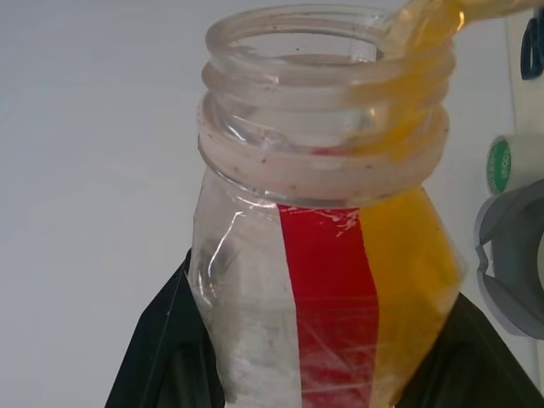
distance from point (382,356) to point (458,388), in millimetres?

16 millimetres

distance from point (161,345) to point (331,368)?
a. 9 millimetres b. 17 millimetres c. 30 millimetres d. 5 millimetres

c

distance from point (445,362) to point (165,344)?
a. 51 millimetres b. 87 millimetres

a

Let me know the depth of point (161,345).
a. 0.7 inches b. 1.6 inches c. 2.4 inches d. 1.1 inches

c

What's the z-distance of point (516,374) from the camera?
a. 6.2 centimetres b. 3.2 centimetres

a

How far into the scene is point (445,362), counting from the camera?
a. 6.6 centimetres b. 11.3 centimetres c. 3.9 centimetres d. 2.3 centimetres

a

